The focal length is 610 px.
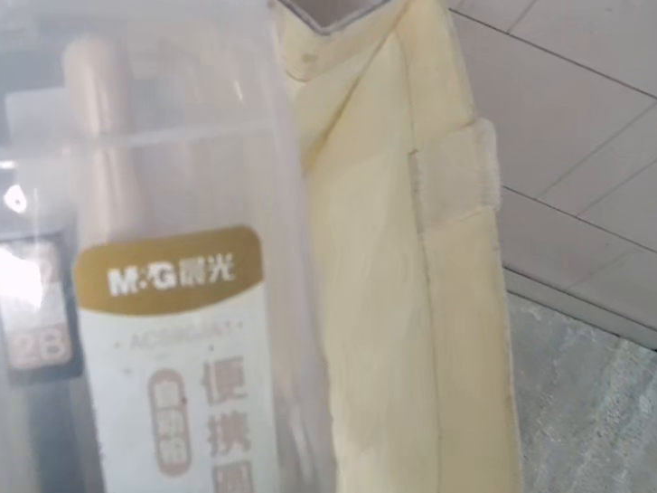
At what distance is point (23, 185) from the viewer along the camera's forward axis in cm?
6.1

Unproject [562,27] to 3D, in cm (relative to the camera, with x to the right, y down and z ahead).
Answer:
(14.2, -13.0, 43.4)

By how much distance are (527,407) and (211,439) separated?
53.7 centimetres

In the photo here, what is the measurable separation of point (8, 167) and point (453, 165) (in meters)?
0.25

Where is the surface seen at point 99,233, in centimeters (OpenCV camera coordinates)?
(-2.5, -0.1, 6.2)

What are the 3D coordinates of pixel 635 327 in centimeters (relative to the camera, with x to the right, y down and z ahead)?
(28.1, 7.3, 66.7)

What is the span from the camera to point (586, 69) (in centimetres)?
45.7

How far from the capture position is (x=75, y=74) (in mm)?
64

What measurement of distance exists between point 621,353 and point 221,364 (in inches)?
24.60

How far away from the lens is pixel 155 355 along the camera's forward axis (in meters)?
0.06

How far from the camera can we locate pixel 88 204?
0.06 m

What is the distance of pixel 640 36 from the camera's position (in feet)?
1.43

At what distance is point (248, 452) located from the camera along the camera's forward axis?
2.77 inches

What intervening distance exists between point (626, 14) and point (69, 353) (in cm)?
43.8

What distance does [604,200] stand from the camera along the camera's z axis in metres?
0.55

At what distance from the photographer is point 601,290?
2.126 ft

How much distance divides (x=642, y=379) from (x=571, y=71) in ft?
0.98
